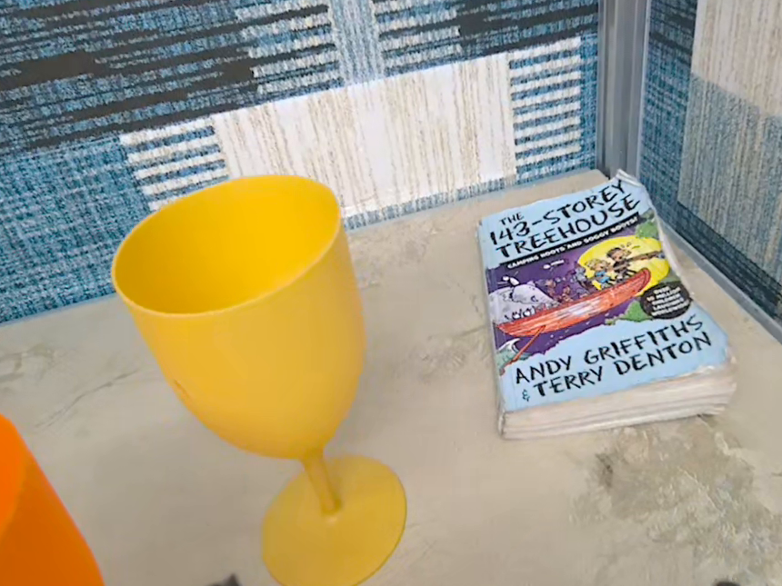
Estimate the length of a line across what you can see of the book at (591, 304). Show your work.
Real span: about 12.3 cm
Edges: (490, 318), (688, 291)
Span in the image = sqrt((688 - 490)^2 + (318 - 291)^2) = 200 px
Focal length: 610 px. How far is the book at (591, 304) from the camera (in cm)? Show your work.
Depth = focal length * real span / span in the image = 610 * 12.3 / 200 = 37.5 cm
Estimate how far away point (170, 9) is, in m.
0.448
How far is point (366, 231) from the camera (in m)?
0.526
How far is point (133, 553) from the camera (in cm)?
31.5
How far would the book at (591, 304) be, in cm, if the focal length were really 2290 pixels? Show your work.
Depth = focal length * real span / span in the image = 2290 * 12.3 / 200 = 140.8 cm
